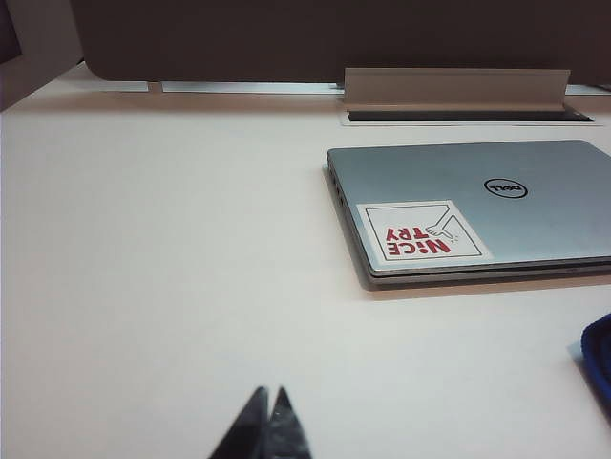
### Swiping the thin silver-grey laptop toward the gripper: right or left, from the camera's view?
(a) right
(b) left
(b) left

### If the camera were level and pointing due south, would the thin silver-grey laptop be toward the east or west?
(a) east
(b) west
(b) west

